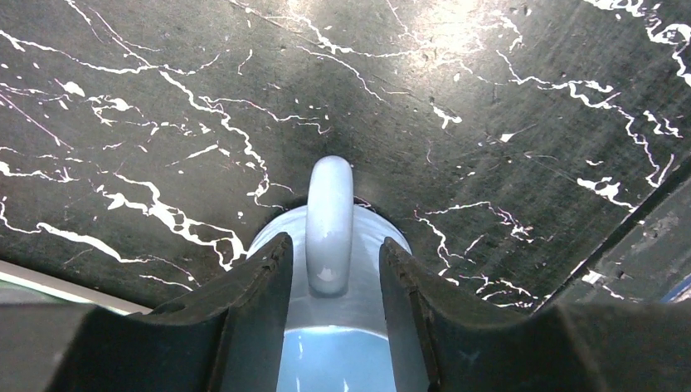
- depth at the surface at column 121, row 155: 18.7 centimetres
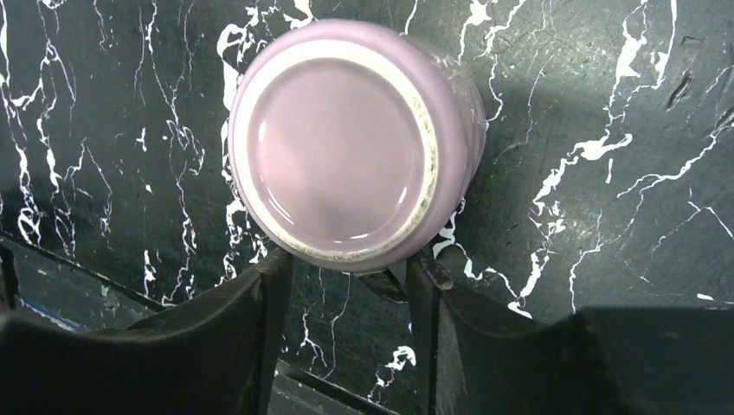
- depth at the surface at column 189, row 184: 25.2 centimetres
